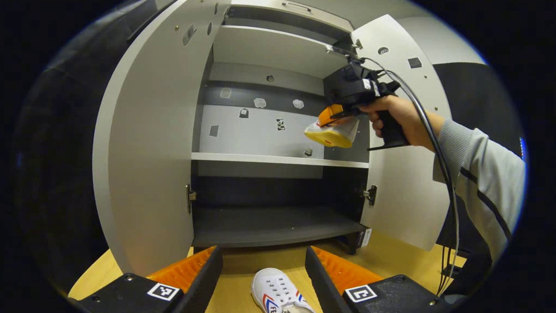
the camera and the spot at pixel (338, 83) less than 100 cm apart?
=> yes
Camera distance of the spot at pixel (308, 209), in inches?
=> 21.6 in
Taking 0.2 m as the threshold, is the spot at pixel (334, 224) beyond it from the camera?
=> yes
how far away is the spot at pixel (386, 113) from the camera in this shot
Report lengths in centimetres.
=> 24.0 cm
